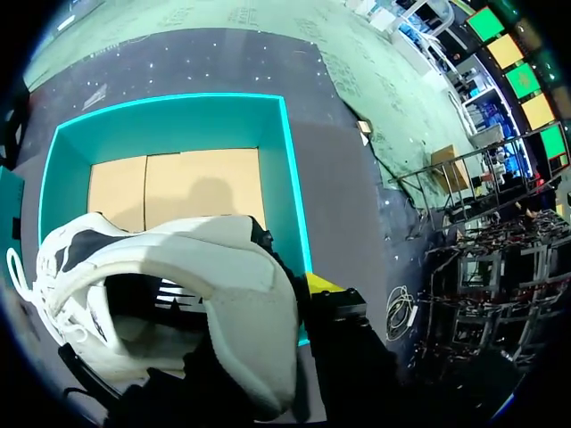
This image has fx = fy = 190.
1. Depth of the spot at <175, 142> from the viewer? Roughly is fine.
Close to 10 inches.
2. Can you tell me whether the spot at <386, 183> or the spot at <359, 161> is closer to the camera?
the spot at <359, 161>
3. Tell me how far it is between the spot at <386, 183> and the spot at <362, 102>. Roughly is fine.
Close to 36 inches.
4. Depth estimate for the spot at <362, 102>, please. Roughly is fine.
Approximately 67 inches.
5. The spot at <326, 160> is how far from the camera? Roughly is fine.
Around 16 inches.
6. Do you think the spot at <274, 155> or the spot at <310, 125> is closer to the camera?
That's the spot at <274, 155>.
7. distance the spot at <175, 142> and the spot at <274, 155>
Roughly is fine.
I'd say 7 inches.
